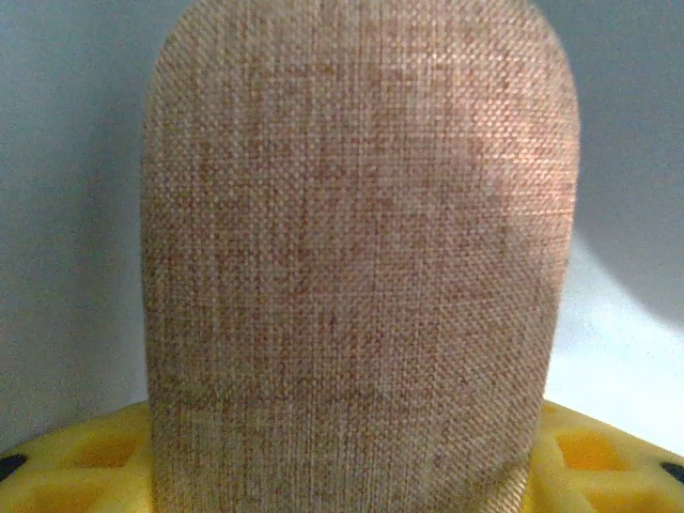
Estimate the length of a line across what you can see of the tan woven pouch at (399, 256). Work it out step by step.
Actual span ≈ 6.2 cm
Edge pixels: (143, 256), (565, 256)
Span in pixels = 565 − 143 = 422 px
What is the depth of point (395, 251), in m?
0.06
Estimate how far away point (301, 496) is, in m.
0.06
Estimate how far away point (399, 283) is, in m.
0.06
